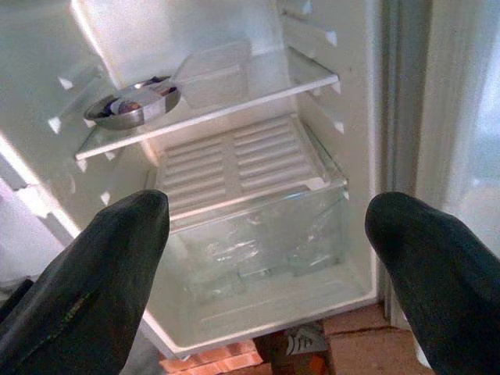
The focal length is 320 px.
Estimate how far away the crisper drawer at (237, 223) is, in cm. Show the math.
Actual size ≈ 40.6 cm
Opposite edges: (215, 137), (266, 331)
Size in the image = √((266 − 215)² + (331 − 137)²) = 201 px
Distance = focal length × actual size / size in the image = 320 × 40.6 / 201 = 64.6 cm
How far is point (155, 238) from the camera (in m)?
0.09
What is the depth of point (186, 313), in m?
0.65
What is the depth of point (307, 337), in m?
0.81
